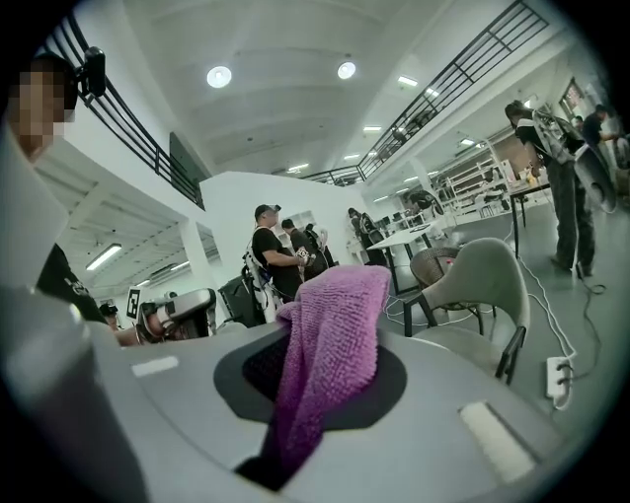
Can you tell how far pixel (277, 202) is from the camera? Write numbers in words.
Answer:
Three hundred forty-five centimetres
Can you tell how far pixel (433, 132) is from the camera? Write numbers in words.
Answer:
Two hundred ten centimetres
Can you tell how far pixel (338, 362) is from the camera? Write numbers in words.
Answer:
Seven centimetres
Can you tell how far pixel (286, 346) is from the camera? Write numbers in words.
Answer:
Eight centimetres
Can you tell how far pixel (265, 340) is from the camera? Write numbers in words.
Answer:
Seven centimetres
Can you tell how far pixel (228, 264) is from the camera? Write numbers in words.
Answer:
Three hundred eighteen centimetres
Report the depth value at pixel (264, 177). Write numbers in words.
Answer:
Three hundred forty-four centimetres
